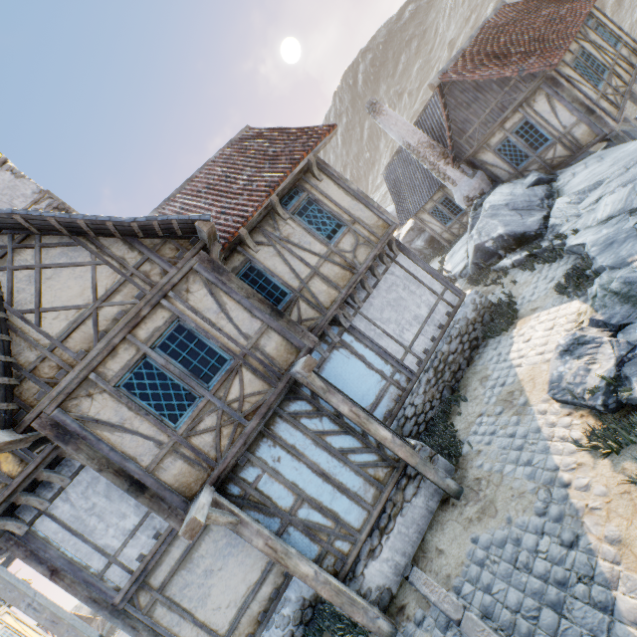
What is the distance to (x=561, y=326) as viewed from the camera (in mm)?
6852

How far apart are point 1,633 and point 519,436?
19749mm

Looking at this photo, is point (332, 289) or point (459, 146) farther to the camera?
point (459, 146)

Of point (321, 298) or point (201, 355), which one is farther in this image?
point (321, 298)

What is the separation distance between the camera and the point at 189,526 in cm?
409

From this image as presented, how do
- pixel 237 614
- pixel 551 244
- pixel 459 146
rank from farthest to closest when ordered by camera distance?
pixel 459 146 > pixel 551 244 > pixel 237 614

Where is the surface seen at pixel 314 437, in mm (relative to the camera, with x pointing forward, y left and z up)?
(6297, 89, -2351)

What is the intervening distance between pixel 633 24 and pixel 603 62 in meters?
27.2

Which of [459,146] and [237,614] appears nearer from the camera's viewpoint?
[237,614]

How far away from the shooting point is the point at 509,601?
14.1ft

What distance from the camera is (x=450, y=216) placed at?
1767cm

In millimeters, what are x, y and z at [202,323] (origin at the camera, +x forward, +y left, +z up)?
(6148, 2238, -106)

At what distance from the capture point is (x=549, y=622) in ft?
12.5

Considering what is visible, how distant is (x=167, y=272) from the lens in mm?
6230

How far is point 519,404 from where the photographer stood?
645 cm

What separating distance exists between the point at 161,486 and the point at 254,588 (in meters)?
4.01

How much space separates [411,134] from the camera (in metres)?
14.4

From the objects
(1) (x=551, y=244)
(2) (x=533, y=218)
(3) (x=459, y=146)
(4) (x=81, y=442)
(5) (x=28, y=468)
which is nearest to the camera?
(4) (x=81, y=442)

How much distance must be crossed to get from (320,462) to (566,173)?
42.1 ft

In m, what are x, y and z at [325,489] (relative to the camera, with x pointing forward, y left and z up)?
(6.18, -0.14, -3.31)

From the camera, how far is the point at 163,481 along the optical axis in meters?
5.45

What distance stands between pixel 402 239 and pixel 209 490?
2146 cm

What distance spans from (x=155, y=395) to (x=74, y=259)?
298cm
